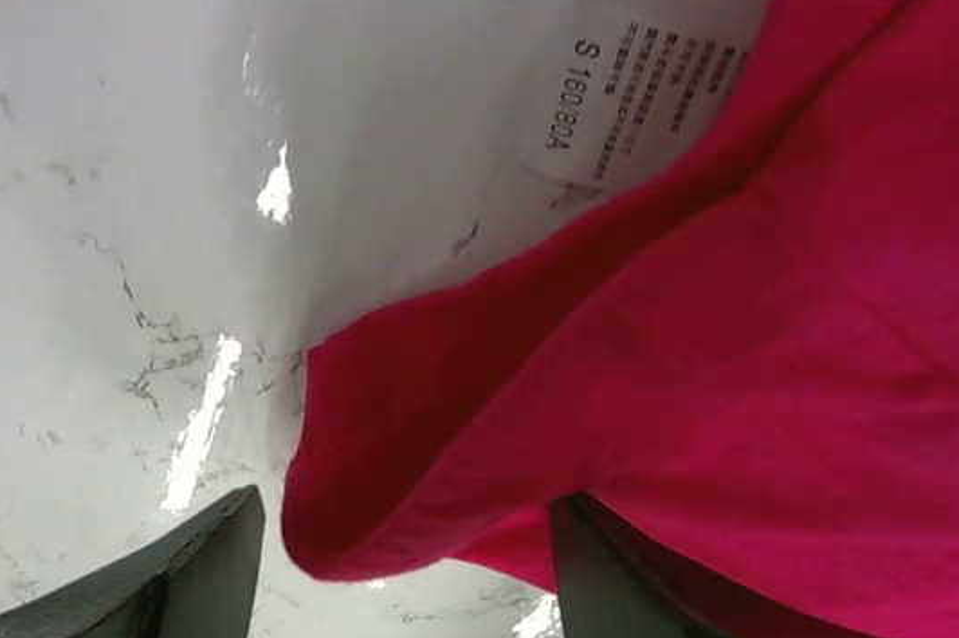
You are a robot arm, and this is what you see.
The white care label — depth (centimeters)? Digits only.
9.9

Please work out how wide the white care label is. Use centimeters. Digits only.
2.4

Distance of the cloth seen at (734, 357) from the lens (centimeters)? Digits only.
11.0

